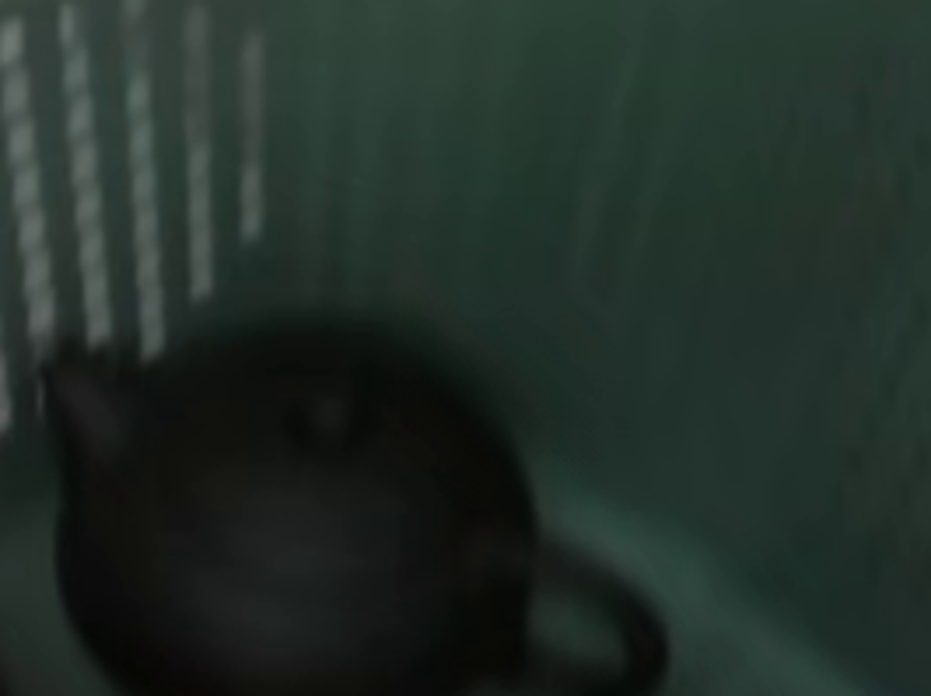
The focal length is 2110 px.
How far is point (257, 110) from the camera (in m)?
0.357
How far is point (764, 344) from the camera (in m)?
0.363
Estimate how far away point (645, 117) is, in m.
0.349
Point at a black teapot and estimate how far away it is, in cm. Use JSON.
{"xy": [306, 529], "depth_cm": 34.2}
